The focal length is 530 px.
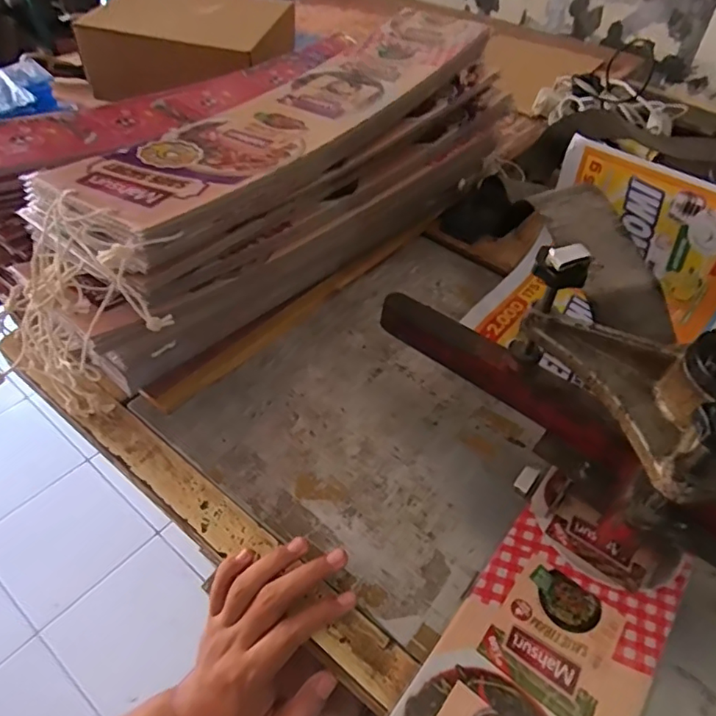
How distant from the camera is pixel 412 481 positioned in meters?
0.44

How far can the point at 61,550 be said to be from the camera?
1.27 m

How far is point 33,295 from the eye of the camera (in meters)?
0.41

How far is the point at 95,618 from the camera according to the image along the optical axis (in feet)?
3.94

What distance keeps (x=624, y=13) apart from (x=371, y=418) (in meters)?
1.55

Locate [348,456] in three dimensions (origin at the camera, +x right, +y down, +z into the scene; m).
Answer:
(-0.008, 0.083, 0.452)

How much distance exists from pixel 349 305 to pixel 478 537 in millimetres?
278

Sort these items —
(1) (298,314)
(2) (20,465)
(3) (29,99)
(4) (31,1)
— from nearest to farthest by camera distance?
(1) (298,314)
(3) (29,99)
(2) (20,465)
(4) (31,1)

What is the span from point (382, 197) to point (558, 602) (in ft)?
1.43

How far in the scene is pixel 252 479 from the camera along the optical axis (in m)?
0.43

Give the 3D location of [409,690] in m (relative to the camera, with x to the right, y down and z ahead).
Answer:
(0.032, 0.210, 0.333)

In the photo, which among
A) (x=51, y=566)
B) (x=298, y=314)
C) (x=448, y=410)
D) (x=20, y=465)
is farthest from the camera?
(x=20, y=465)

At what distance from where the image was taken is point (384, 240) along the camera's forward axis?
636 millimetres

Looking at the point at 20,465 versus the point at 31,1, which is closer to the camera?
the point at 20,465

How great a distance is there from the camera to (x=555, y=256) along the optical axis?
0.33 meters

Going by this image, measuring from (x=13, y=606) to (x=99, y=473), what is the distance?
336mm

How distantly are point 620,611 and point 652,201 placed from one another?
404 mm

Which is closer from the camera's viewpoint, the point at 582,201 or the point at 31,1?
the point at 582,201

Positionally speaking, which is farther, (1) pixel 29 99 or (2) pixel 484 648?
(1) pixel 29 99

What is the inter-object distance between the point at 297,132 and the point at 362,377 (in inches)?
9.41

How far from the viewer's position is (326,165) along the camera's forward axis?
0.51 meters

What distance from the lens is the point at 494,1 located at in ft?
5.38

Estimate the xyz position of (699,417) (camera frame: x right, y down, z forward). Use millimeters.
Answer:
(173, 30, 267)
